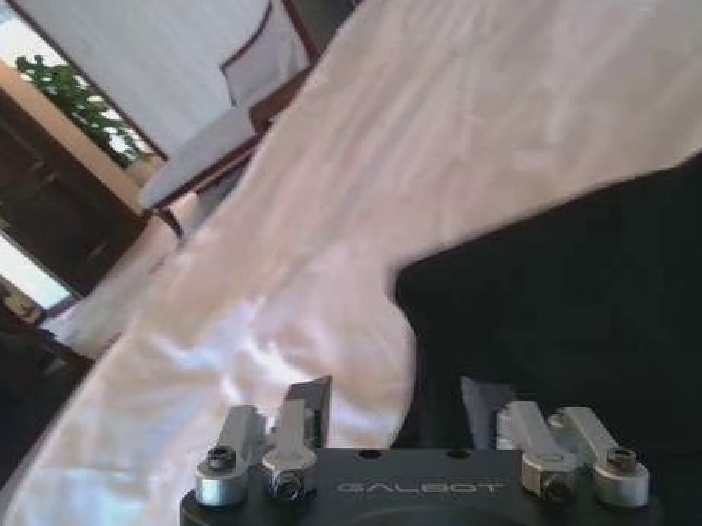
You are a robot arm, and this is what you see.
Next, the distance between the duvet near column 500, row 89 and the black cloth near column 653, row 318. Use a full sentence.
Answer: The straight-line distance between the duvet near column 500, row 89 and the black cloth near column 653, row 318 is 36.0 centimeters.
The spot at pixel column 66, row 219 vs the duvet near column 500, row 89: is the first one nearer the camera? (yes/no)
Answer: No.
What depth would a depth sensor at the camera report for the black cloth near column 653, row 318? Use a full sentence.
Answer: From where the picture was taken, the black cloth near column 653, row 318 is about 25.4 centimeters away.
